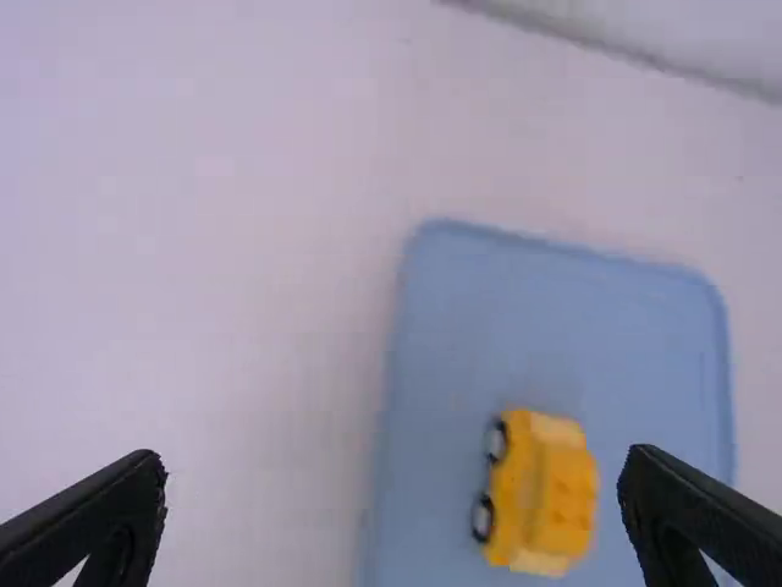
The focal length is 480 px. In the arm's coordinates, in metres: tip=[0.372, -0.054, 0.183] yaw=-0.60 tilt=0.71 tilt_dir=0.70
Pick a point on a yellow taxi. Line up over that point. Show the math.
Yellow taxi: at (546, 493)
Where the gripper would land: (317, 430)
Error right in the picture ≈ 0.125 m
Error up in the picture ≈ -0.033 m
Picture right, in the arm's axes = (cos(yaw), sin(yaw)) = (cos(-0.60), sin(-0.60)) = (0.825, -0.565)
Picture up, in the arm's axes = (-sin(yaw), cos(yaw)) = (0.565, 0.825)
Move = error right × picture right + error up × picture up = 0.125 × (0.825, -0.565) + (-0.033) × (0.565, 0.825) = (0.084, -0.098) m
Goal = tip + move = (0.372, -0.054) + (0.084, -0.098) = (0.456, -0.152) m
Distance to move = √(0.084² + (-0.098)²) = 0.129 m
Lined up before the move (within 0.02 m)? 0.129 ≥ 0.02, so no
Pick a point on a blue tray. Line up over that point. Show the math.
Blue tray: at (452, 280)
Where the gripper would land: (317, 430)
Error right in the picture ≈ 0.094 m
Error up in the picture ≈ 0.104 m
Picture right, in the arm's axes = (cos(yaw), sin(yaw)) = (cos(-0.60), sin(-0.60)) = (0.825, -0.565)
Picture up, in the arm's axes = (-sin(yaw), cos(yaw)) = (0.565, 0.825)
Move = error right × picture right + error up × picture up = 0.094 × (0.825, -0.565) + 0.104 × (0.565, 0.825) = (0.136, 0.033) m
Goal = tip + move = (0.372, -0.054) + (0.136, 0.033) = (0.508, -0.021) m
Distance to move = √(0.136² + 0.033²) = 0.140 m
Lined up before the move (within 0.02 m)? 0.140 ≥ 0.02, so no
